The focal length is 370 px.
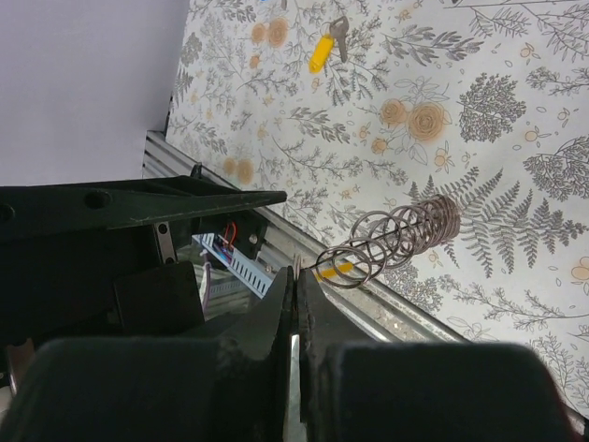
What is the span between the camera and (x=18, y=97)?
0.60 m

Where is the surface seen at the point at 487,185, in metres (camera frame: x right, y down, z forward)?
(0.181, -0.033, 0.339)

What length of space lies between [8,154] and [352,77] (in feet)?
1.95

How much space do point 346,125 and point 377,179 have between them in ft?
0.26

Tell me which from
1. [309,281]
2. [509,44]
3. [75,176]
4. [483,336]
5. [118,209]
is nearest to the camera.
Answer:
[309,281]

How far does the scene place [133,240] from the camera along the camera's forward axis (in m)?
0.19

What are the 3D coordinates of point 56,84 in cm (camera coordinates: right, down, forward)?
(-40.9, -23.4, 63.0)

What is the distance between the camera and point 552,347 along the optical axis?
31.1 centimetres

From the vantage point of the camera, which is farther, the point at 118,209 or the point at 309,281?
the point at 118,209

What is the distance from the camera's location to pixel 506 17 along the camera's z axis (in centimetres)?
32.1

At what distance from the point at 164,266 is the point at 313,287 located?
0.380 feet

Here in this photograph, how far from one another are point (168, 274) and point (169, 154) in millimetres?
567

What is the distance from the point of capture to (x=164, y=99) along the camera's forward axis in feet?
2.52

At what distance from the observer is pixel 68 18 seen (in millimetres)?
600

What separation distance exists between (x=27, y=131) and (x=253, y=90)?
41.0 cm

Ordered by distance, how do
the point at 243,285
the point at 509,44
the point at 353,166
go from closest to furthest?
the point at 509,44 → the point at 353,166 → the point at 243,285

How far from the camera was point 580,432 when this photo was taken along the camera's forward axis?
301 mm

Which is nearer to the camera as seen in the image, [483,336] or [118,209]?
[118,209]

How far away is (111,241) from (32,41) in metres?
0.59

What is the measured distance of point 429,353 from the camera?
33 millimetres

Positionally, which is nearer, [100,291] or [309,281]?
[309,281]

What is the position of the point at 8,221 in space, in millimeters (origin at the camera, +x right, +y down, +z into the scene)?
(-106, 0, 136)

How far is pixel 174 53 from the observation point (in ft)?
2.43
